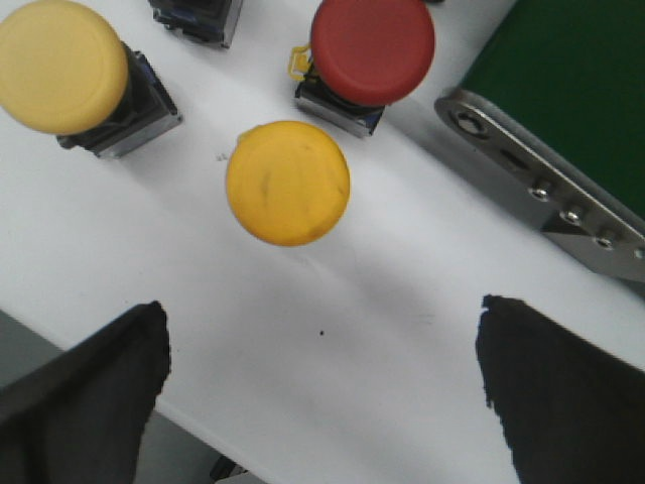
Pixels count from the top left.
Between point [430, 445] and point [43, 396], which is nearer the lens?
Point [43, 396].
Between point [535, 369] and point [205, 306], which is nearer the lens?
Point [535, 369].
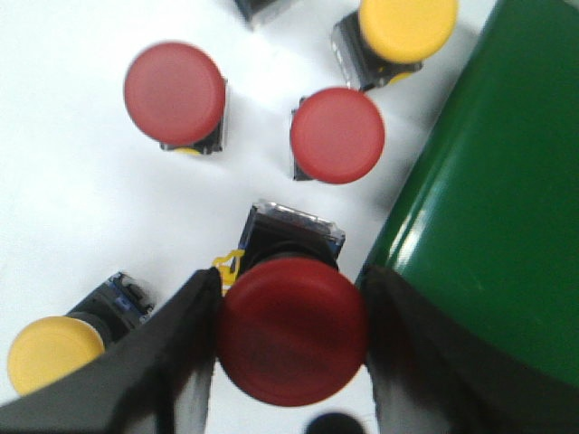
Between point [346, 299] and point [280, 131], which is nearer the lens?
Point [346, 299].
Between point [165, 402] and point [358, 212], which is nearer the lens?
Point [165, 402].
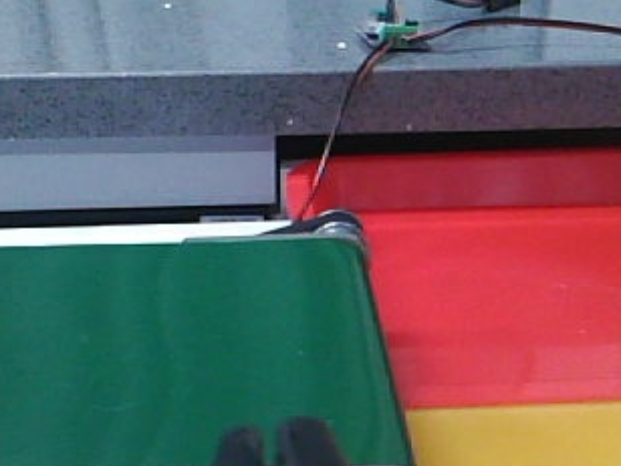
Between point [41, 352] and point [501, 83], which is nearer the lens?
Point [41, 352].
